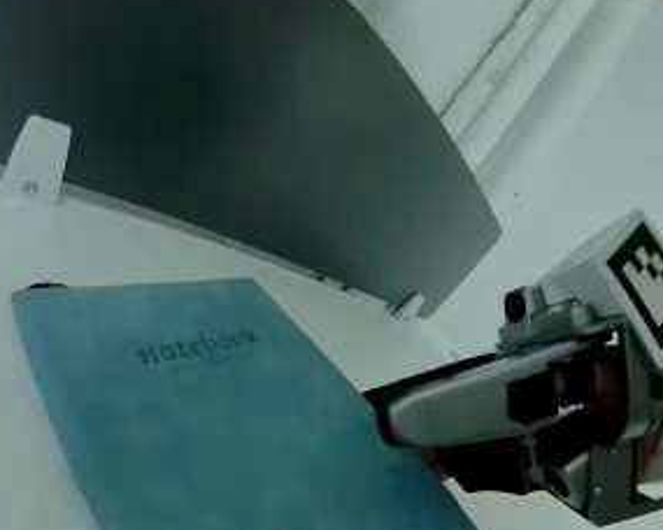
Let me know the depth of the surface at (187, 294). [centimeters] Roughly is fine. Approximately 18 cm.
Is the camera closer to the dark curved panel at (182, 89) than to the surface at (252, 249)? yes
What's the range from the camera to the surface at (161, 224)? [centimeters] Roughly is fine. Looks like 31 cm.
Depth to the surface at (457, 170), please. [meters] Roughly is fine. The camera is 0.51 m from the surface at (457, 170).
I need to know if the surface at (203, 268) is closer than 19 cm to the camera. no
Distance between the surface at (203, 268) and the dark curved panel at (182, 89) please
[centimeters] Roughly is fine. Around 14 cm, point to point.
